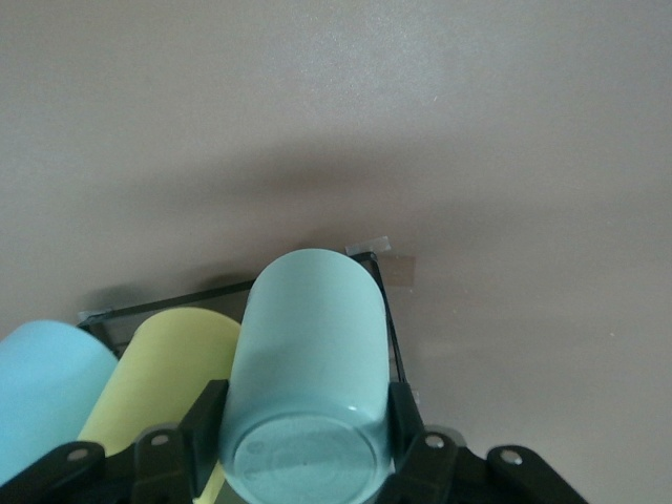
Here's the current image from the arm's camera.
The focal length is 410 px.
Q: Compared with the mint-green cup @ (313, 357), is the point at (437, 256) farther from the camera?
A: Yes
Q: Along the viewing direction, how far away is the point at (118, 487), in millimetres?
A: 102 millimetres
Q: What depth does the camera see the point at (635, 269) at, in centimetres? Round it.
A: 29 centimetres
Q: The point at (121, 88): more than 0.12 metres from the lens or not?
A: Yes
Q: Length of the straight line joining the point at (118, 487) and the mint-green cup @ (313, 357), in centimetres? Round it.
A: 6 centimetres
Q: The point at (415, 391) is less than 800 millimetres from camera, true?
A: Yes
